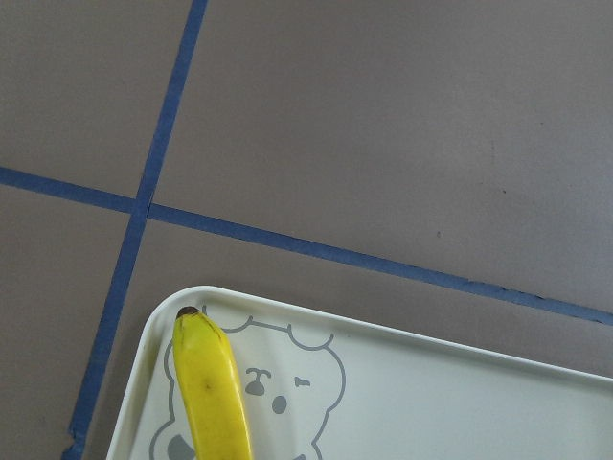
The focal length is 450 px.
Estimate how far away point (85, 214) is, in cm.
26.8
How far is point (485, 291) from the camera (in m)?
0.331
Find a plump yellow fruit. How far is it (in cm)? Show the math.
Pixel: (205, 366)
Edges: (181, 392), (239, 378)
Apparent size = √((239 − 181)² + (392 − 378)²) = 60 px
Actual size ≈ 3.0 cm
Depth = focal length × actual size / apparent size = 450 × 3.0 / 60 = 22.5 cm
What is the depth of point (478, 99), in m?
0.364
